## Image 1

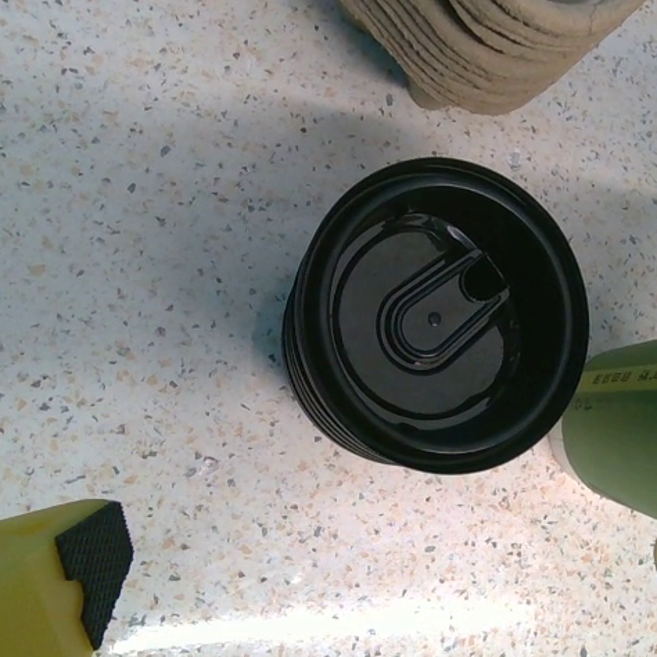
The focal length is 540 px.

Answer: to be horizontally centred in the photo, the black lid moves left.
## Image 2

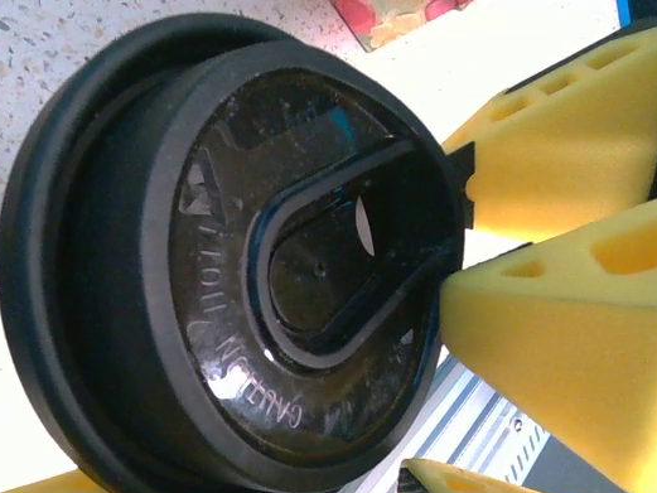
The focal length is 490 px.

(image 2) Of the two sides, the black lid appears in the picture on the left.
